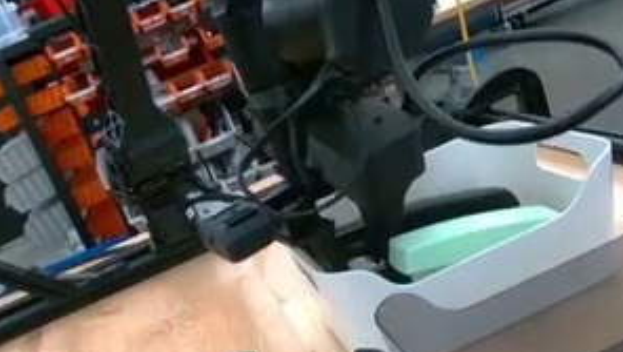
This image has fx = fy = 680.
Question: How far into the scene is the white bin at <550, 247>, counting from the camera (millimeters)?
Answer: 415 mm.

Question: How far into the scene is pixel <373, 68>, counting from the camera (millimeters)?
Answer: 356 mm.

Question: How far into the scene is pixel <238, 251>, counting from the camera (millimeters)?
Answer: 402 mm.

Question: How far into the scene is pixel <371, 26>, counting from the camera (millimeters)?
Answer: 349 mm.

Question: How far into the scene is pixel <379, 239>, counting from the camera (millimeters)?
Answer: 446 mm.

Question: How far into the scene is pixel <152, 135>, counting from the camera (millimeters)?
Answer: 690 mm.

Question: From this vantage point, how far off is pixel <615, 327> (millimeters)?
Answer: 389 mm.

